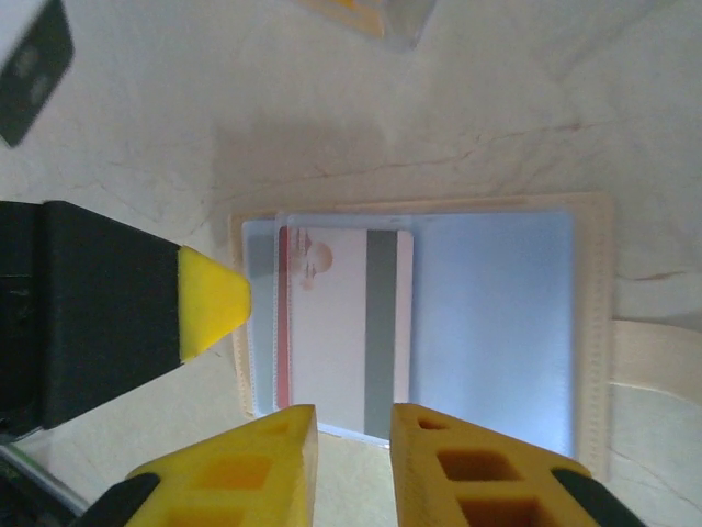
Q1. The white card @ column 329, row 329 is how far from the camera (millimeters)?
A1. I'd say 182 millimeters.

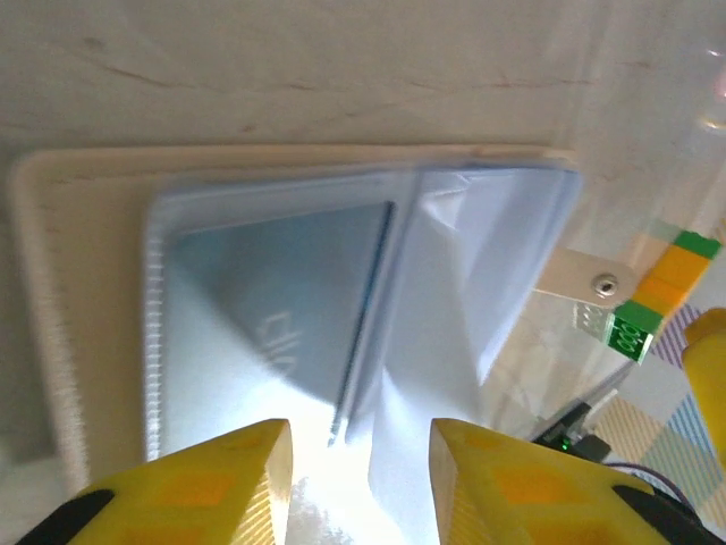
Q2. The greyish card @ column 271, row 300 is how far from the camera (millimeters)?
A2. I'd say 99 millimeters.

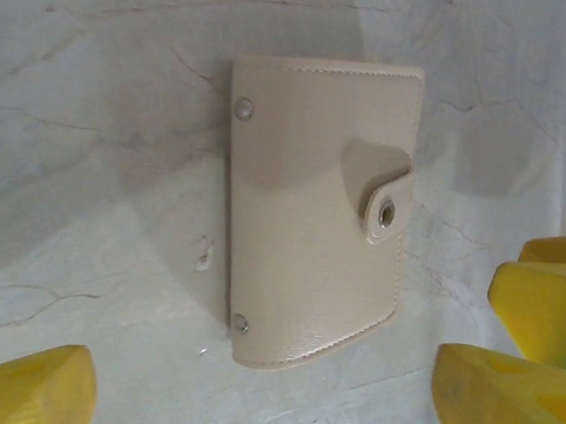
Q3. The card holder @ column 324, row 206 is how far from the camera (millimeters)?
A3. I'd say 153 millimeters.

